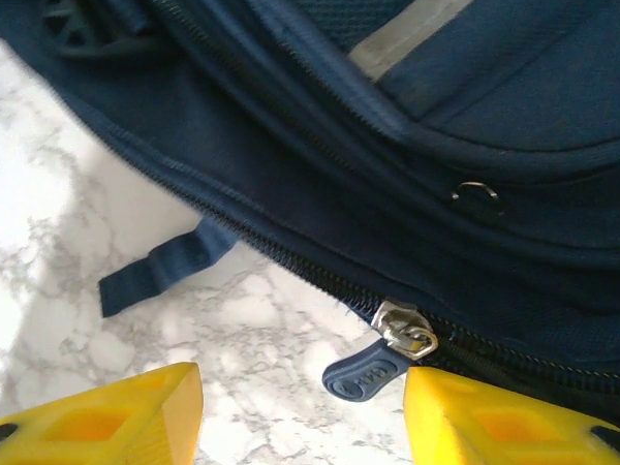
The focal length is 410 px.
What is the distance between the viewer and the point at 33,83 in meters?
0.322

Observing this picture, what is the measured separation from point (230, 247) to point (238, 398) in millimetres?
79

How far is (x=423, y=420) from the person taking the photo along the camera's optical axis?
82 millimetres

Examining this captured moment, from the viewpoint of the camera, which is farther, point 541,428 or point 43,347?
point 43,347

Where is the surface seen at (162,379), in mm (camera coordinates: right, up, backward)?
(-30, -30, -81)

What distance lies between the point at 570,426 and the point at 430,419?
0.90 inches

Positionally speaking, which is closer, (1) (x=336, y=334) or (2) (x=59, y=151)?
(1) (x=336, y=334)

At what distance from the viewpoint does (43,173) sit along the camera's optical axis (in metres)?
0.301

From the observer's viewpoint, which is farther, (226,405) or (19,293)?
(19,293)

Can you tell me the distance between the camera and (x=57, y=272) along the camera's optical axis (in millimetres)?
280

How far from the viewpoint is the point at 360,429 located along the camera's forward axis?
184 mm

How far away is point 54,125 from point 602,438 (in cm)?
35.9

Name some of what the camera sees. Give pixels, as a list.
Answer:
- backpack (312,175)

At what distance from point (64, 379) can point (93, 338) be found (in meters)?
0.037

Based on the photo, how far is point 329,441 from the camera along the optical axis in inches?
7.42

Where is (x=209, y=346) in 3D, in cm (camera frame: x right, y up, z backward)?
(-5.5, -6.2, -22.1)

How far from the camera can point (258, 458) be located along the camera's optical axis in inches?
7.92

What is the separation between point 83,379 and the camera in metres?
0.256
